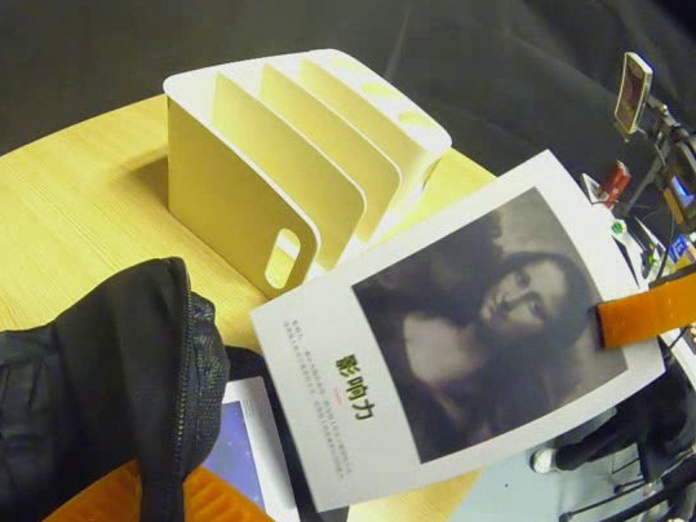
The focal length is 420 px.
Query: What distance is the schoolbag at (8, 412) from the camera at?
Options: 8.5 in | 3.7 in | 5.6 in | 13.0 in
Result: 8.5 in
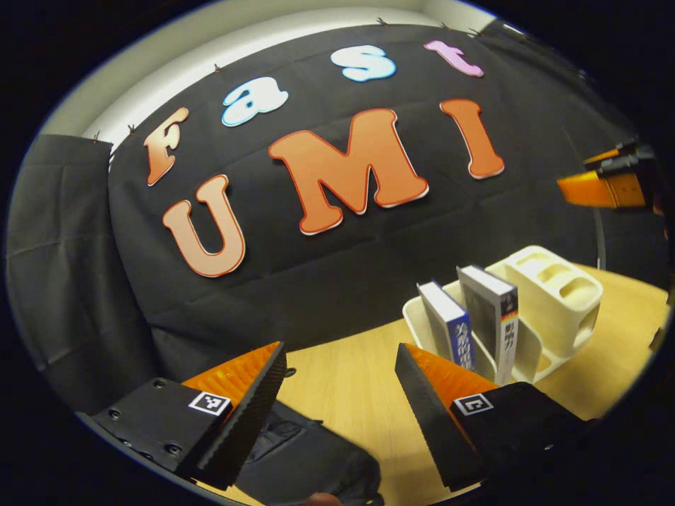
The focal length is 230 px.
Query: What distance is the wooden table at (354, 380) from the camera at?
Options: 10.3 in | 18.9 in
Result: 18.9 in
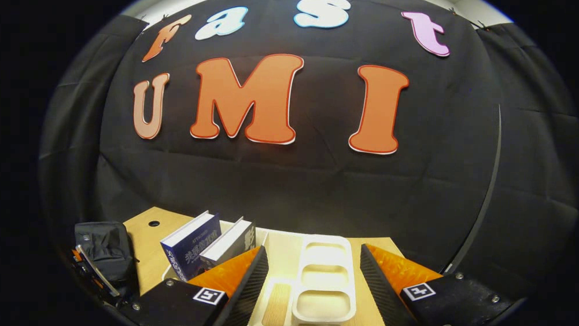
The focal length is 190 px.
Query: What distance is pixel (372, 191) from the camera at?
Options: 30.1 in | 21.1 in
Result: 21.1 in
